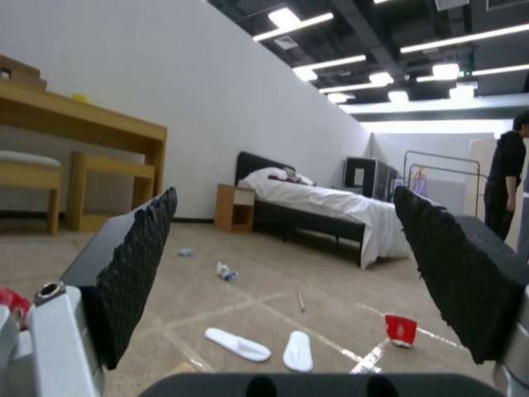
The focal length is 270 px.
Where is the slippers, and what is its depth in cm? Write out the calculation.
Position in the image: (237, 344)
Edges: (204, 333), (269, 357)
Size in pixels = sqrt((269 - 204)**2 + (357 - 333)**2) = 69 px
True size ~ 26.0 cm
Depth = focal length * true size / size in pixels = 270 * 26.0 / 69 = 101.7 cm
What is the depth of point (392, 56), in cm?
668.7
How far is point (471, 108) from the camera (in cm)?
725.6
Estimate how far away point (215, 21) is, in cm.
340.2
